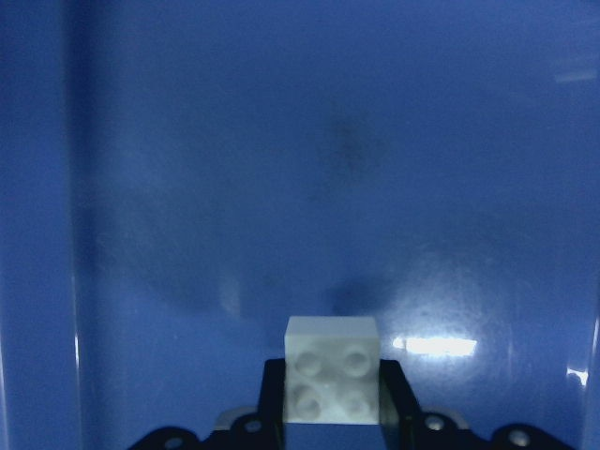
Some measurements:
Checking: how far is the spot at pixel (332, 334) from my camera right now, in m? 0.15
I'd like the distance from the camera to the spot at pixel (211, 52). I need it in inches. 7
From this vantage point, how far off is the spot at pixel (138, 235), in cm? 18
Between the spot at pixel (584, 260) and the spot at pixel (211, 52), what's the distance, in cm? 17
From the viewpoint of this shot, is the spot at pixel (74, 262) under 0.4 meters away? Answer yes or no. Yes
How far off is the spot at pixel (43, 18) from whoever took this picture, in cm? 16
